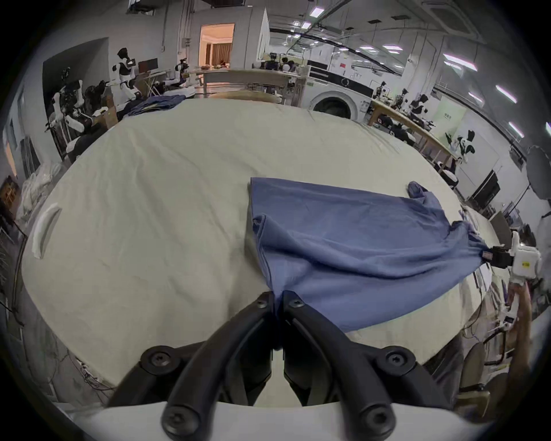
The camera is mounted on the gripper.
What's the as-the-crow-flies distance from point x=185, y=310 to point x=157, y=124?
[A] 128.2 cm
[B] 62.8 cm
B
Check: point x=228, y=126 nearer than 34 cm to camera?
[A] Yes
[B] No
B
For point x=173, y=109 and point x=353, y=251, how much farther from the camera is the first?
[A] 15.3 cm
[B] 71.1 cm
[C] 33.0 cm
C
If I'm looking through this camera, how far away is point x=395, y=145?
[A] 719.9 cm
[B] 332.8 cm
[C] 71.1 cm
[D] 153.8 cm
C
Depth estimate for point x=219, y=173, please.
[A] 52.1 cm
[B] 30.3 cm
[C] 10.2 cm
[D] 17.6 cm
B
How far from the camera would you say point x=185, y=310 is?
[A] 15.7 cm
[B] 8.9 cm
A
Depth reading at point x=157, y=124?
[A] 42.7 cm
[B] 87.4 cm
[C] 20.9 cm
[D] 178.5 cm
A
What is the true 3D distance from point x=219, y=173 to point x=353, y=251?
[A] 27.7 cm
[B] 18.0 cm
A
